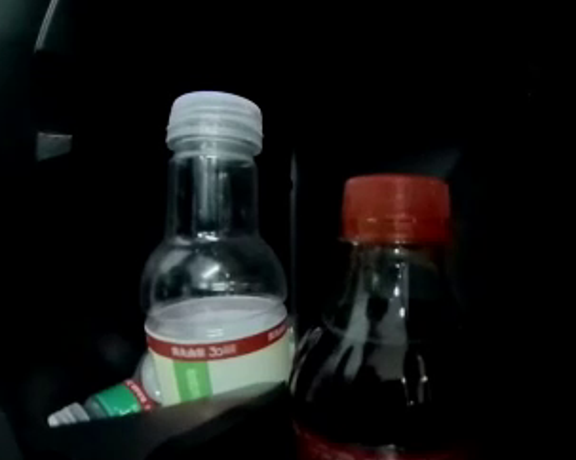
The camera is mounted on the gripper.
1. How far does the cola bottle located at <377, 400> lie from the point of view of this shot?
From the viewpoint of this photo, the cola bottle located at <377, 400> is 0.057 m away.
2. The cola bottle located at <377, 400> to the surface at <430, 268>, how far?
Measured in 3D, the distance from the cola bottle located at <377, 400> to the surface at <430, 268> is 0.034 m.
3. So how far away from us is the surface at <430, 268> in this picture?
The surface at <430, 268> has a depth from the camera of 0.064 m.
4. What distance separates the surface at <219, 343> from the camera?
From the lens, the surface at <219, 343> is about 0.107 m away.
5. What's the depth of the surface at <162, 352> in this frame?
The z-distance from the camera to the surface at <162, 352> is 0.111 m.
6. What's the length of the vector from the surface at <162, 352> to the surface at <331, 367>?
The surface at <162, 352> and the surface at <331, 367> sit about 0.076 m from each other.
